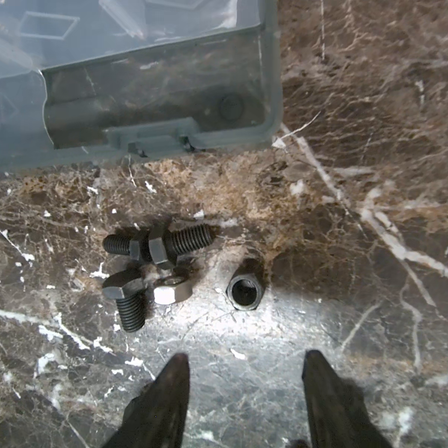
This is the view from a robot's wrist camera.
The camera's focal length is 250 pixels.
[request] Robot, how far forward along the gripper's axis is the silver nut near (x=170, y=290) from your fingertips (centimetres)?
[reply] 4.8 cm
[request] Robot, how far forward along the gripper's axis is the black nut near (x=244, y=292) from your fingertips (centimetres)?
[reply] 5.4 cm
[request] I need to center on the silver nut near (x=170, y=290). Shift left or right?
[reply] Left
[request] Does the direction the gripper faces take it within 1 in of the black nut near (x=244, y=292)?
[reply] Yes
